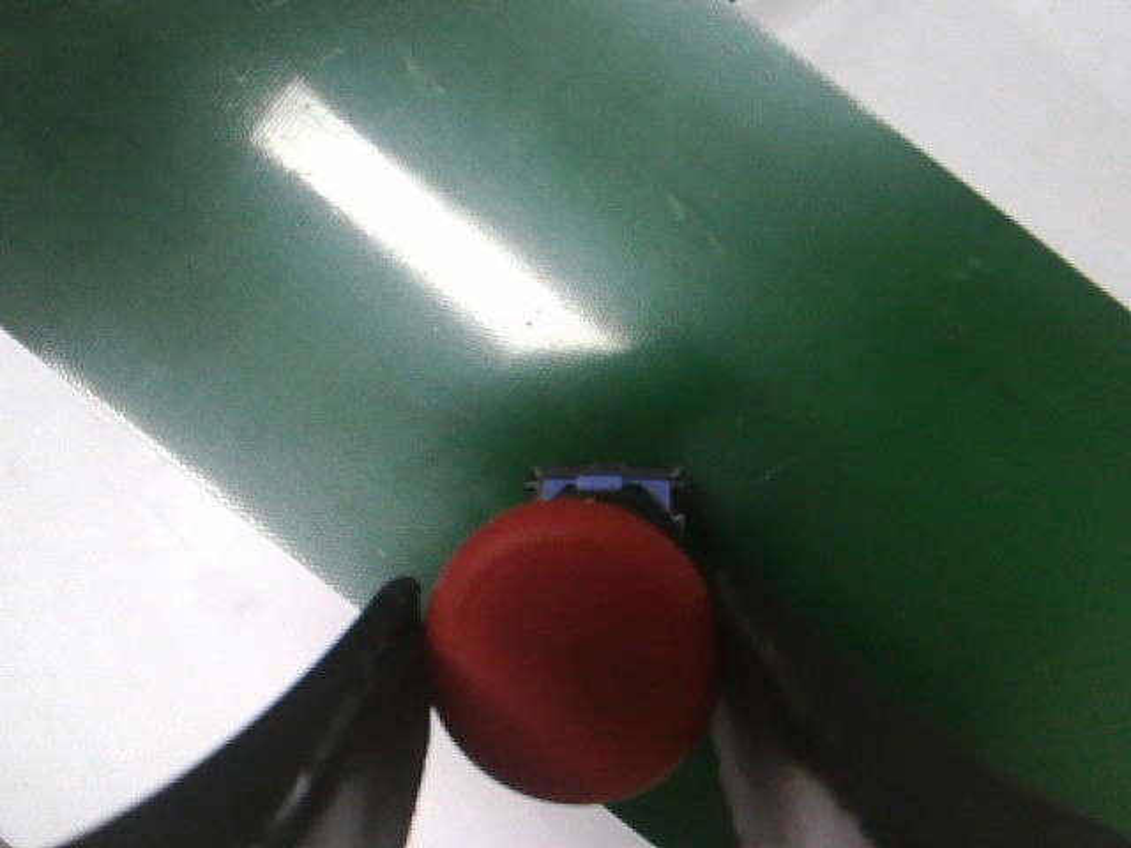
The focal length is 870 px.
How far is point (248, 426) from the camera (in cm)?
18.9
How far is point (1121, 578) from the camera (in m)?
0.178
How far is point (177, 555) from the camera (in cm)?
26.4
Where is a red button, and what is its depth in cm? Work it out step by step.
Location: (571, 622)
Opposite edges: (571, 500), (571, 801)
Size in the image = 801 - 500 = 301 px
True size ≈ 3.3 cm
Distance from the camera = focal length · true size / size in the image = 870 · 3.3 / 301 = 9.5 cm
